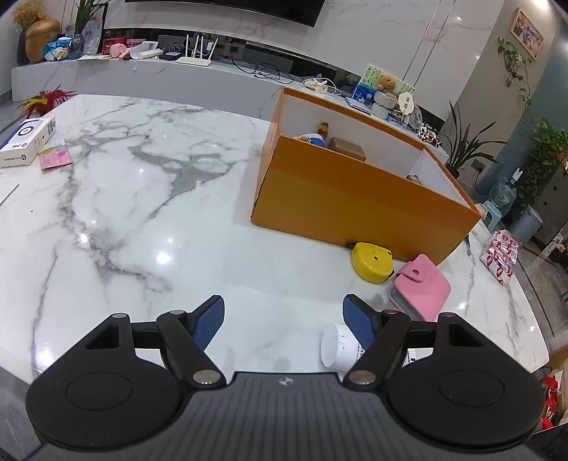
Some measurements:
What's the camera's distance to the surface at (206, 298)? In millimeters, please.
216 millimeters
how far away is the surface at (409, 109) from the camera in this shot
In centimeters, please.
144.0 centimeters
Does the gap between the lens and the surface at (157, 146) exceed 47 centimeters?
no
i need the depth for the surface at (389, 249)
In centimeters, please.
32.1 centimeters
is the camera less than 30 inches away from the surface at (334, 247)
yes
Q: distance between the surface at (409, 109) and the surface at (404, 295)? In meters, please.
1.628 meters
